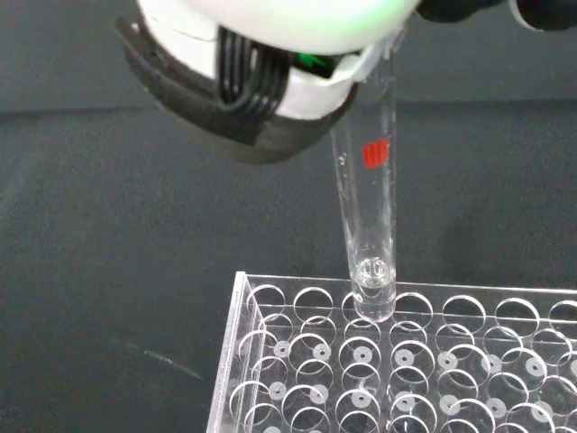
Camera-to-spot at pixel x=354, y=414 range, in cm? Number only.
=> 30.4
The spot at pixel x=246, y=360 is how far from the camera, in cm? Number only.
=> 27.9
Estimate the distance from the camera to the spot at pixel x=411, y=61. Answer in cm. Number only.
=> 45.6
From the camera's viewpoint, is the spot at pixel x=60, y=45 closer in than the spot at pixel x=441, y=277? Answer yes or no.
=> No.
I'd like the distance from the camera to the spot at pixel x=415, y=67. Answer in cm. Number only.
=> 45.2
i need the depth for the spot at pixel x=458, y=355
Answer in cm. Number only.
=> 31.0
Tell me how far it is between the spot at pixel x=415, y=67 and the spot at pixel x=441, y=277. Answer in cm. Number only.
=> 19.2
